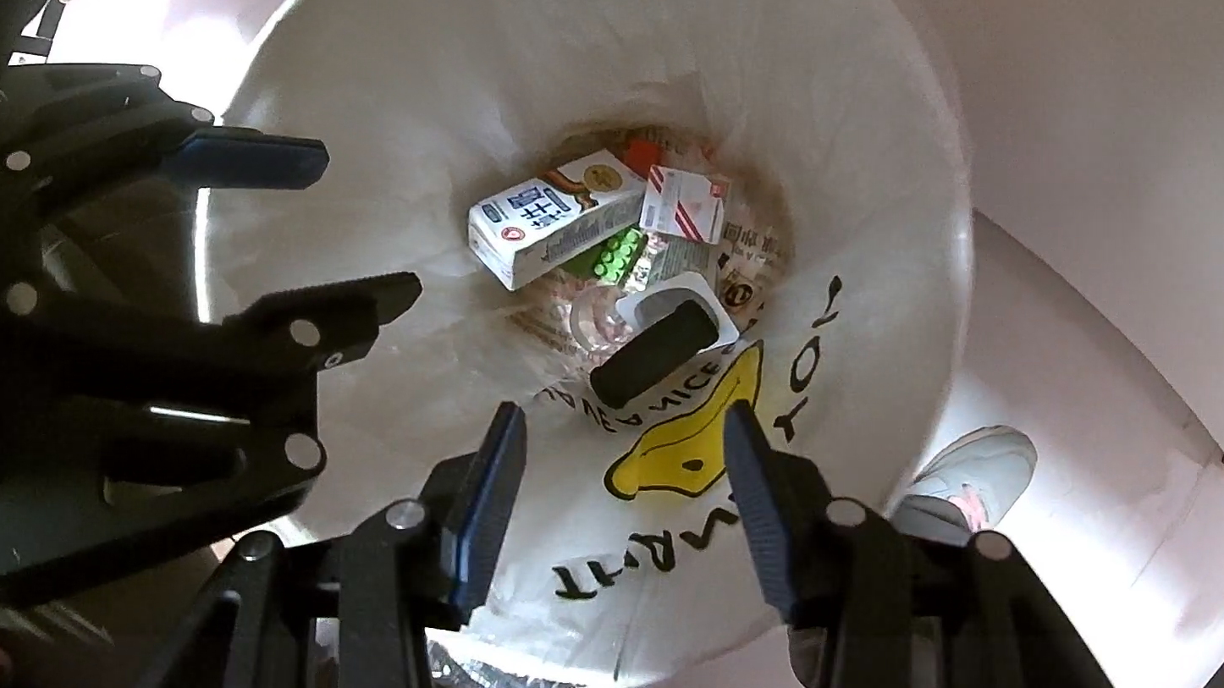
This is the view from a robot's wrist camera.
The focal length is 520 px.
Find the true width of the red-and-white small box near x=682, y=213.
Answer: 5.5 cm
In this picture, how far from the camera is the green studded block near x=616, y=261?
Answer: 38.1 cm
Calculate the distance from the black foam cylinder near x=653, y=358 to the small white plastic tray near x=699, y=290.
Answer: 5.3 cm
